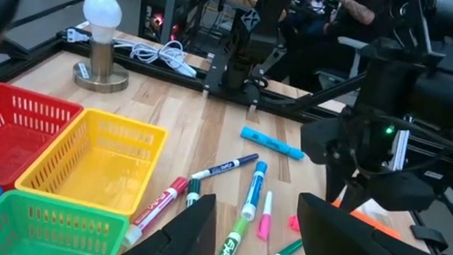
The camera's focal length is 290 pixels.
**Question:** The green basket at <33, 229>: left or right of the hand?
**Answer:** Left

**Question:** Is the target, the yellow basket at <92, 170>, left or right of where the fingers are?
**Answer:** Left

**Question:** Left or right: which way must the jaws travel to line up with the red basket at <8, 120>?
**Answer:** Left

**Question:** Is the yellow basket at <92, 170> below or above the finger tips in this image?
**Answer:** Above

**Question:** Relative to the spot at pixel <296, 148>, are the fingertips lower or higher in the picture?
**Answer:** Lower

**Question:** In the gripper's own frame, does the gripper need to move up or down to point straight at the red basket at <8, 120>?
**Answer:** Down

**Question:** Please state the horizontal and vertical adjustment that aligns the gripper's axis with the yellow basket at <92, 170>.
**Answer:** Left: 19.8 cm, down: 8.7 cm

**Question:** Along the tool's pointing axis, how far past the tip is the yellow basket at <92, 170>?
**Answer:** 25.0 cm

